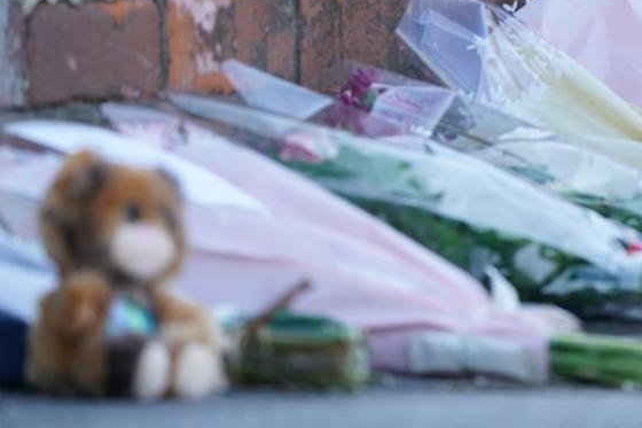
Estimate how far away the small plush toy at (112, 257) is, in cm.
322.8
